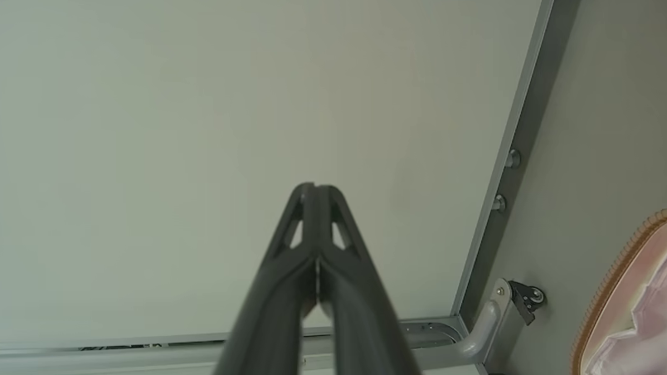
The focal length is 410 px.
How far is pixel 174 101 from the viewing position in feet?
1.94

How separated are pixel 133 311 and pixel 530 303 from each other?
2.432ft

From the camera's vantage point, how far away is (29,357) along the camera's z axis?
75.4cm

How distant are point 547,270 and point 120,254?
760 mm

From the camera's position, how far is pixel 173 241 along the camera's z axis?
2.368 ft

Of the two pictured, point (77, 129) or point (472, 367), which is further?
point (472, 367)

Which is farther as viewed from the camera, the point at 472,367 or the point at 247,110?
the point at 472,367

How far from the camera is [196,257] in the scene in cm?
75.2

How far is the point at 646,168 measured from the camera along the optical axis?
54.0 centimetres

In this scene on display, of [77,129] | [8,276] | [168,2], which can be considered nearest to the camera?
[168,2]

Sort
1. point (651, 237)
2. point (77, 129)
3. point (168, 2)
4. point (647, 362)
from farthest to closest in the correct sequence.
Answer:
point (77, 129), point (168, 2), point (647, 362), point (651, 237)

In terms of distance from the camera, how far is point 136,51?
1.768 ft

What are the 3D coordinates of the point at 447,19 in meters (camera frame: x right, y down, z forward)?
(0.169, -0.249, 0.596)

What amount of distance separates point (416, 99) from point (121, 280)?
2.055 feet

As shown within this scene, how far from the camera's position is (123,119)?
58.6 cm

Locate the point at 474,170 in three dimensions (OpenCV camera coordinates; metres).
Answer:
(0.255, -0.032, 0.753)

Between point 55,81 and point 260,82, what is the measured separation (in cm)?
29.3

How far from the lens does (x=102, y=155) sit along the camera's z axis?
1.992 ft

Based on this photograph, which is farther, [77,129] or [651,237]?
[77,129]

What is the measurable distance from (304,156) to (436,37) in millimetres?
278

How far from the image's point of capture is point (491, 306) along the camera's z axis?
2.559ft

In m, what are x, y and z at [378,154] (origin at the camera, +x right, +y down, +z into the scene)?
(0.078, -0.057, 0.704)

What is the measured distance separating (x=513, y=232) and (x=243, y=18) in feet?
2.13
